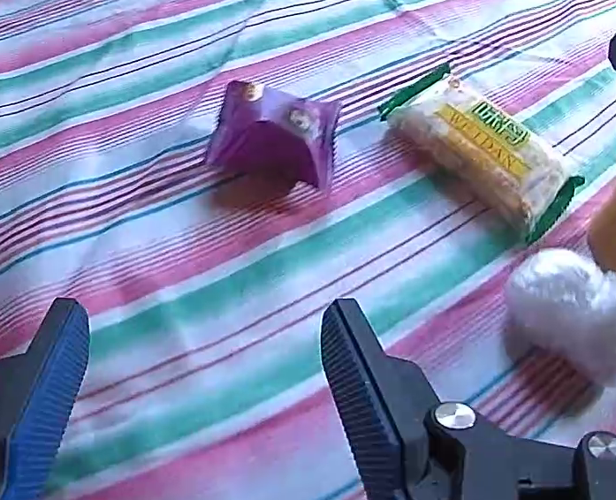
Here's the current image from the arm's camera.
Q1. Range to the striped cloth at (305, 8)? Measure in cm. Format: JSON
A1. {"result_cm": 34.3}

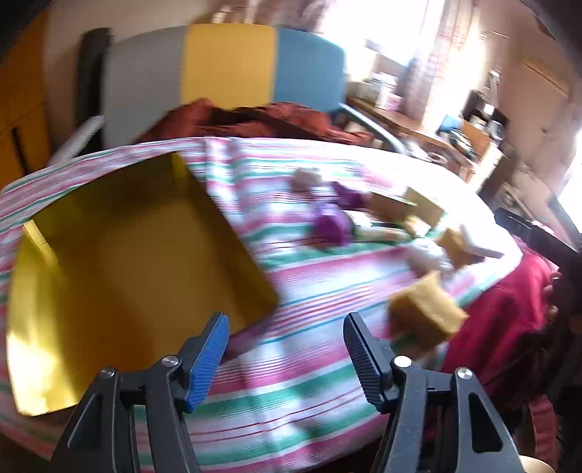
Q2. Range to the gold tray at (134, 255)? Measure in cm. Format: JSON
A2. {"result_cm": 22.2}

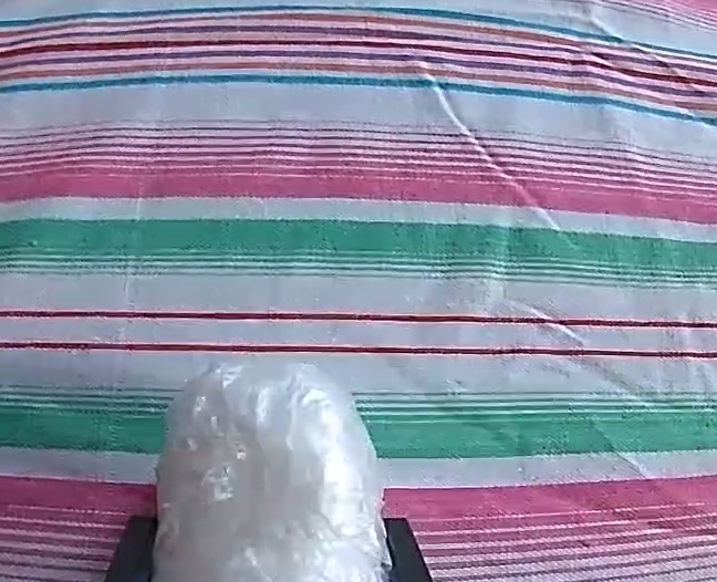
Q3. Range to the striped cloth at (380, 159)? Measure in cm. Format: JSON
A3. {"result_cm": 17.2}

